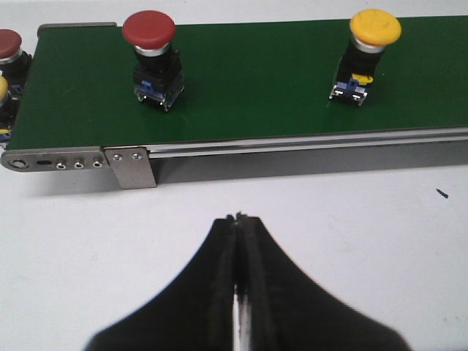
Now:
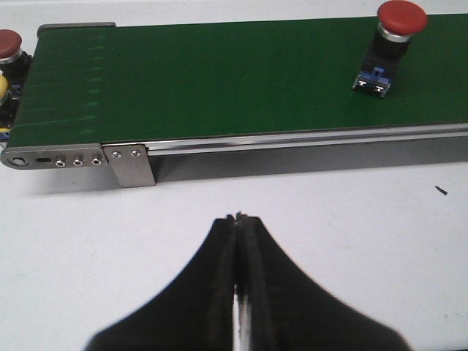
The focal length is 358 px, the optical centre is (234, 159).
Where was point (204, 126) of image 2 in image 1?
[205, 128]
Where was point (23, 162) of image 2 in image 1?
[24, 165]
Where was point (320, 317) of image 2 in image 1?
on the gripper
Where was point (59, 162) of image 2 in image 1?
[60, 165]
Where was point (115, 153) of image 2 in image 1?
[116, 156]
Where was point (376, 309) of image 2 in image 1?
[376, 312]
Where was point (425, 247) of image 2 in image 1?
[426, 250]
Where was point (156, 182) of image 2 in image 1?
[157, 184]
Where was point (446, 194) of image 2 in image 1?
[447, 197]
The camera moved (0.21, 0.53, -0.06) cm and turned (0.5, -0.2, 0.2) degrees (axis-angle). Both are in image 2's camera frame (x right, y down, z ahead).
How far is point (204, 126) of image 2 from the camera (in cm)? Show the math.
Same point in image 1: (205, 128)
Lens distortion: small
Without the rotation = (205, 128) rotated by (-0.5, 0.2, -0.2) degrees = (206, 131)
Disparity in y = 131 - 126 = 5 px, too small to triangulate
Estimated depth ≈ 30.9 cm
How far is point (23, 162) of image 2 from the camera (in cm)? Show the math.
Same point in image 1: (24, 165)
Lens distortion: small
Without the rotation = (24, 165) rotated by (-0.5, 0.2, -0.2) degrees = (26, 169)
Disparity in y = 169 - 162 = 7 px, too small to triangulate
Estimated depth ≈ 29.6 cm
